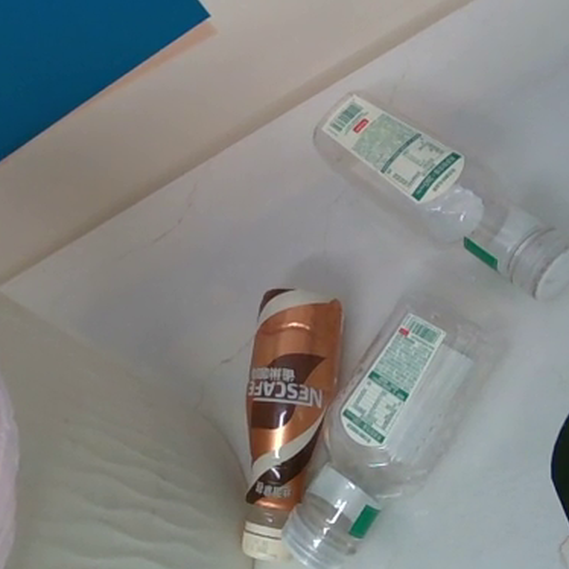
Input: How far laterally do the gripper fingers have to travel to be aligned with the green-and-white label at pixel 393,410? Give it in inches. A rough figure will do.
Output: Right by 3 inches
Input: Left or right: where is the brown Nescafe bottle at pixel 286,400 relative to the jaws?
Output: Right
Input: Please tell me the depth of the brown Nescafe bottle at pixel 286,400 as seen from the camera. Give it in inches. A rough figure will do.
Output: 15 inches
